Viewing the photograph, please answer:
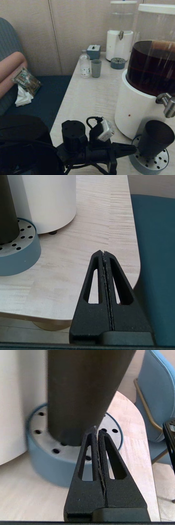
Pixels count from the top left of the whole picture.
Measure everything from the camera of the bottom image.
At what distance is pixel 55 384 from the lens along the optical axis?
131mm

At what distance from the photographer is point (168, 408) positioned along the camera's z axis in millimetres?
617

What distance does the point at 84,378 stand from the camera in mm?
118

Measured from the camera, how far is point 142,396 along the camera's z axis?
0.827 m

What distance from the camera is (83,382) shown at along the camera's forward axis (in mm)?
121

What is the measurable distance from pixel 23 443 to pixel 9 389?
7.7 centimetres

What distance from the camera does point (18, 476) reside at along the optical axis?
0.669 feet

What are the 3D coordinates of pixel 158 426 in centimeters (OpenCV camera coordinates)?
(29.7, -4.6, 66.9)

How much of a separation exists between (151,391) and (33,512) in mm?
726

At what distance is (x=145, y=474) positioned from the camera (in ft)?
0.793

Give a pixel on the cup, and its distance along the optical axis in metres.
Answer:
[80, 393], 0.129 metres

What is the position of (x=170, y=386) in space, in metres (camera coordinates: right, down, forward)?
(0.304, -0.186, 0.586)

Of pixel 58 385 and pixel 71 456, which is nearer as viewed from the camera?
pixel 58 385

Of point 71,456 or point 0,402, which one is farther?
point 71,456

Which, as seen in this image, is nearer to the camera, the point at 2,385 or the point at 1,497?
the point at 2,385

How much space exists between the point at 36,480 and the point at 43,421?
78 mm

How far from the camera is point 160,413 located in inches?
26.12

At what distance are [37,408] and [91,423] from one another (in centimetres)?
9.6
